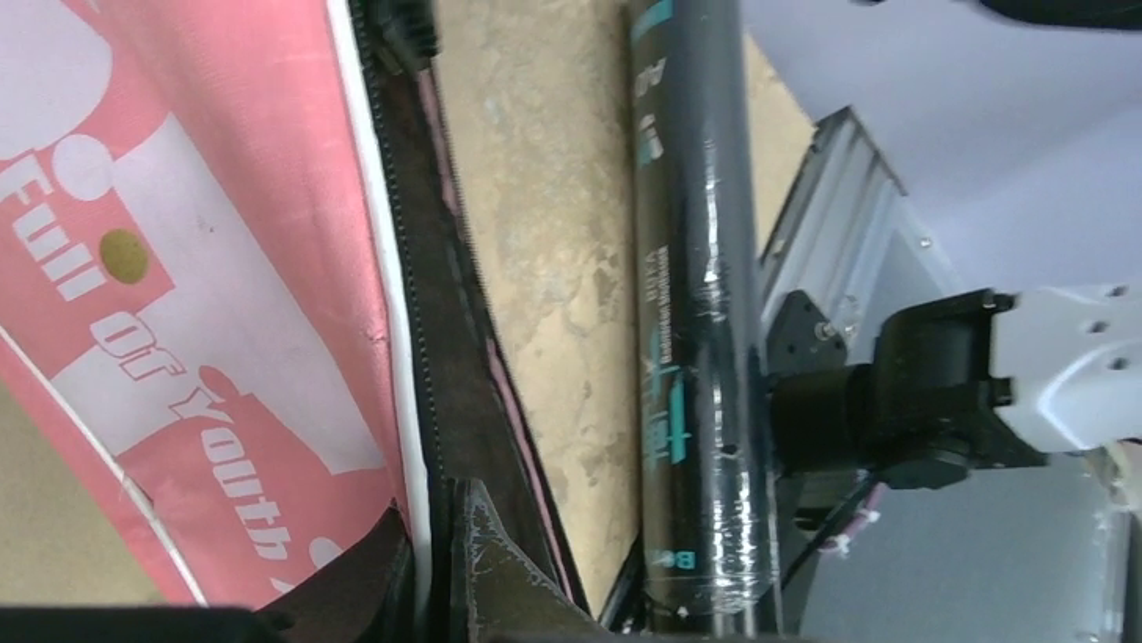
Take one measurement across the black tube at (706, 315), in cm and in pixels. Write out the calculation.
Actual size ≈ 6.2 cm
Endpoints: (639, 319), (758, 313)
Apparent size = sqrt((758 - 639)^2 + (319 - 313)^2) = 119 px
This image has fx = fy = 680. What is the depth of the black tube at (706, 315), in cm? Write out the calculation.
Depth = focal length * actual size / apparent size = 680 * 6.2 / 119 = 35.4 cm
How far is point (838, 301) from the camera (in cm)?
50.7
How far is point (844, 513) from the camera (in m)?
0.45
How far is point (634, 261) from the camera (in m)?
0.41
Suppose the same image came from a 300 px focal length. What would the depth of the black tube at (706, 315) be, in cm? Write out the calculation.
Depth = focal length * actual size / apparent size = 300 * 6.2 / 119 = 15.6 cm
